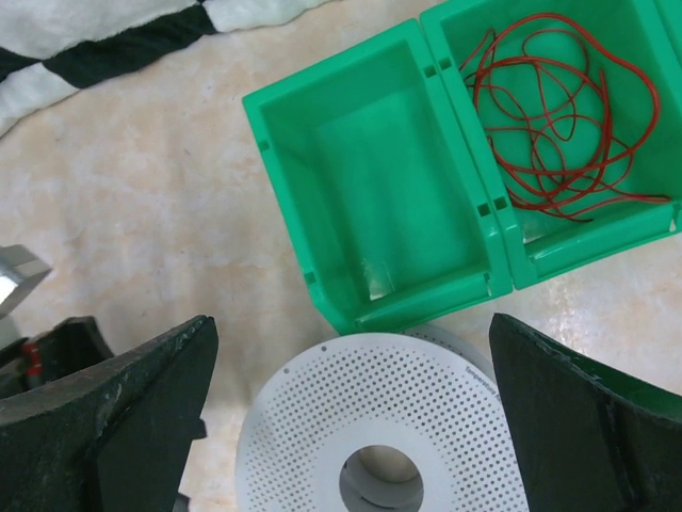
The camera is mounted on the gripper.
Query: Check which of pixel (209, 444) and pixel (173, 382) is farther from the camera.
Result: pixel (209, 444)
Query: Which has the larger distance to the camera, pixel (336, 237) or pixel (178, 347)?
Result: pixel (336, 237)
Query: What is the distance between the camera and pixel (246, 452), in millimetres? Just the number.
Result: 312
Query: What is the depth value of pixel (500, 30), in millimetres? Just the number.
Result: 308
